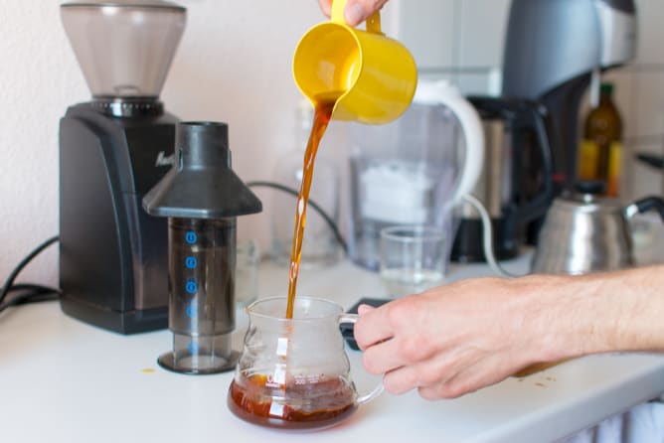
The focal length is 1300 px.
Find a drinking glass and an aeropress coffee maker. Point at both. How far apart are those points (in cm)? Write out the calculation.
Drinking glass: at (412, 258), depth ≈ 145.7 cm
Aeropress coffee maker: at (201, 247), depth ≈ 116.5 cm
Offset across the image ≈ 20.8 cm
Depth offset = 145.7 − 116.5 = 29.2 cm
Distance = √(offset across the image² + depth offset²) = √(20.8² + 29.2²) = 35.9 cm
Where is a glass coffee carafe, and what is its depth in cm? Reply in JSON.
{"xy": [295, 368], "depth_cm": 106.2}
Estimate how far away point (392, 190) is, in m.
1.540
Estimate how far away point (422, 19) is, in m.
1.751
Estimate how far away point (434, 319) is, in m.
1.032
